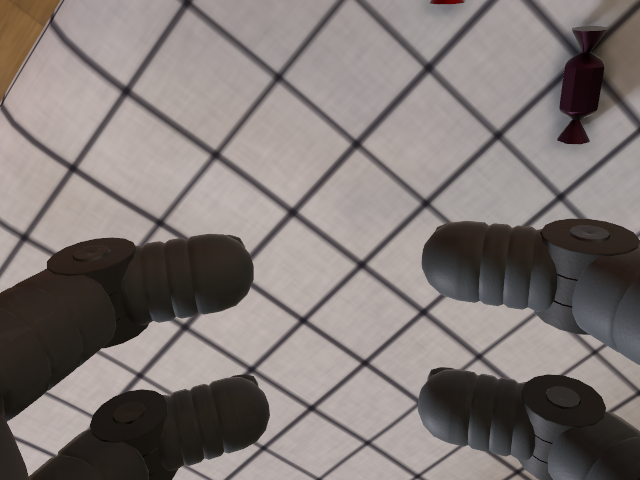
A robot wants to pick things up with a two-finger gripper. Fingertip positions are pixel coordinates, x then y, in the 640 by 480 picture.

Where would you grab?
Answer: [[532, 87], [620, 82]]

